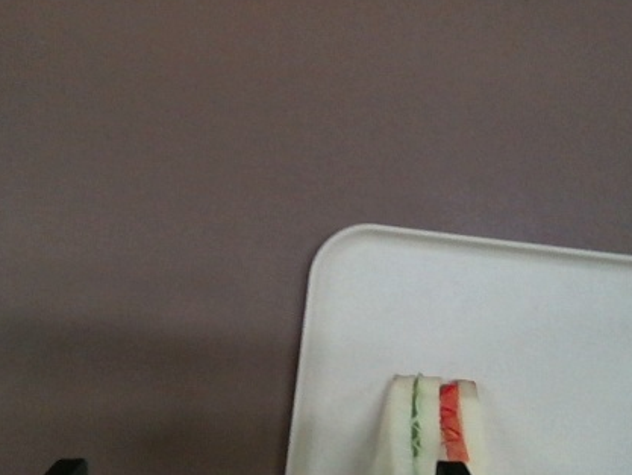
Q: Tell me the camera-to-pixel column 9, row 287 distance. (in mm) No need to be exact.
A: 348
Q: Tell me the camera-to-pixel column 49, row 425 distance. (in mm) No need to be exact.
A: 340
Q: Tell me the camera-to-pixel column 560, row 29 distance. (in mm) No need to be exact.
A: 360
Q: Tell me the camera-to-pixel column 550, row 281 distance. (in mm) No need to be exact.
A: 344
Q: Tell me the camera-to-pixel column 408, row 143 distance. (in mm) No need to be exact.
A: 355
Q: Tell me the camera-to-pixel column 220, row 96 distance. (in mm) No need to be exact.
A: 358
